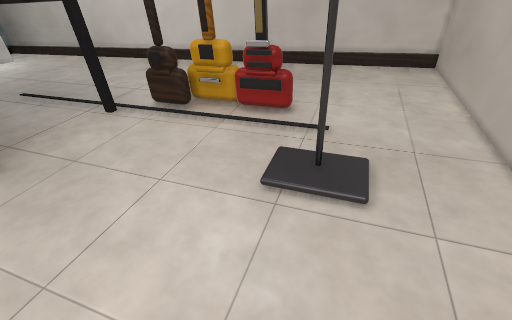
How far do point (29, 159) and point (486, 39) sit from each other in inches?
86.81

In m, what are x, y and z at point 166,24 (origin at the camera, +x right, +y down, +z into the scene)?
(-0.909, -1.375, 2.631)

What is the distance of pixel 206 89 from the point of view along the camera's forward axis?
1600mm

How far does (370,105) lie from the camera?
1469 millimetres

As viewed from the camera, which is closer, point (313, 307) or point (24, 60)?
point (313, 307)

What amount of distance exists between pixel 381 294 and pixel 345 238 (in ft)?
0.527

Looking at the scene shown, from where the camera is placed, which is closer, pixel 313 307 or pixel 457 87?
pixel 313 307

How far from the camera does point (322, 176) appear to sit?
2.941 feet

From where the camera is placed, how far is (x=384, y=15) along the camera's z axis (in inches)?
77.89

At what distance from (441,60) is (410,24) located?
0.356 metres

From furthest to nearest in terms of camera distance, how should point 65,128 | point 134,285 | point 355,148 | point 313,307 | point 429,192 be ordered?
point 65,128 > point 355,148 > point 429,192 > point 134,285 > point 313,307

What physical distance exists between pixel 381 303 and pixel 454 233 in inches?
12.77

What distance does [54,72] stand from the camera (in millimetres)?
2531

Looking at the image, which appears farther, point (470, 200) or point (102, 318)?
point (470, 200)

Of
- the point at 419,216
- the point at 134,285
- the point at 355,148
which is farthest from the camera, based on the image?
the point at 355,148

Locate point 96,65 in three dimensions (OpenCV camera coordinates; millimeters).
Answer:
(-878, -520, 1427)

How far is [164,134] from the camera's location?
4.238 ft

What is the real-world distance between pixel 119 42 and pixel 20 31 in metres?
1.626

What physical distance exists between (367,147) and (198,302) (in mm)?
874

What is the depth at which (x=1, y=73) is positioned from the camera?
260.8 cm

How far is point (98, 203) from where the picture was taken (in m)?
0.881

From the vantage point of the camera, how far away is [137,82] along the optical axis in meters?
2.094

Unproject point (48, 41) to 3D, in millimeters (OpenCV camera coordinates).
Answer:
(-2650, -1513, 3309)
